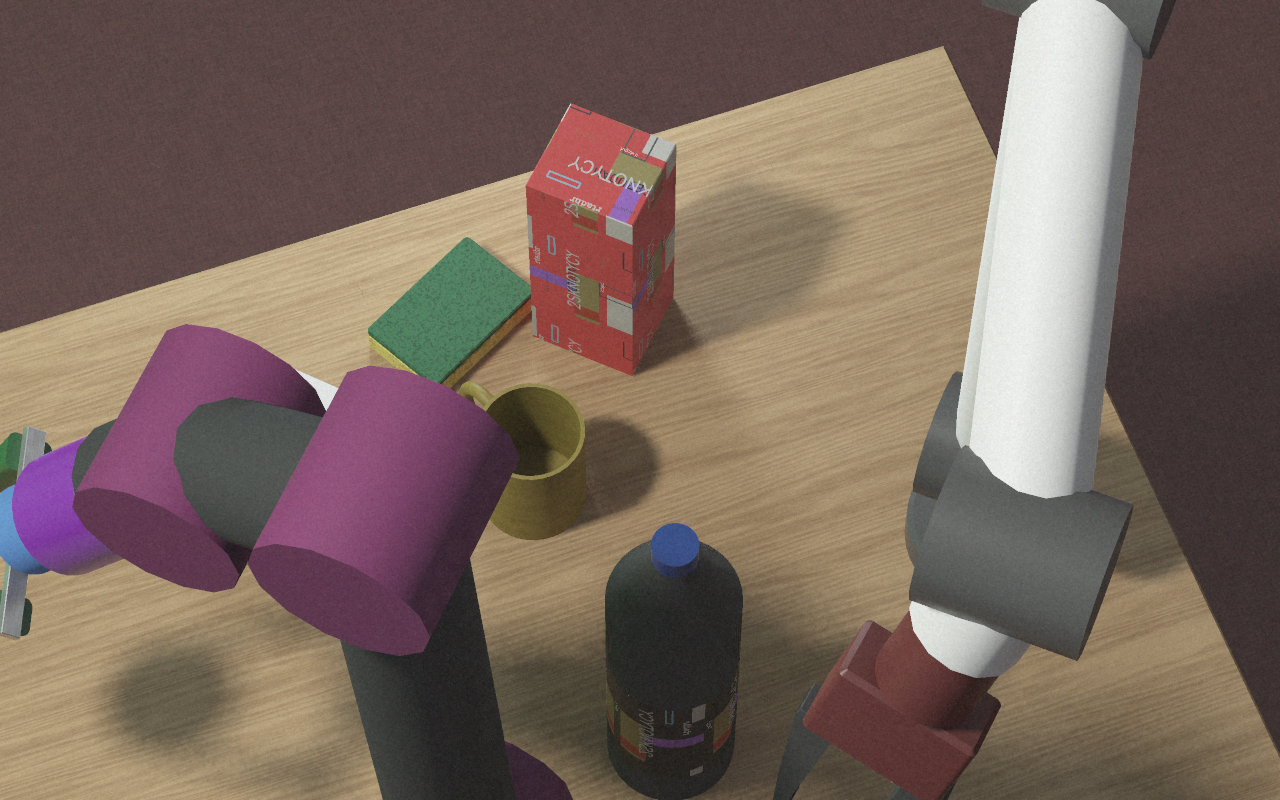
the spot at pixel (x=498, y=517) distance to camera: 2.66 m
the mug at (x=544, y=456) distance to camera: 2.70 m
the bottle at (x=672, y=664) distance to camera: 2.38 m
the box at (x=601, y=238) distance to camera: 2.58 m
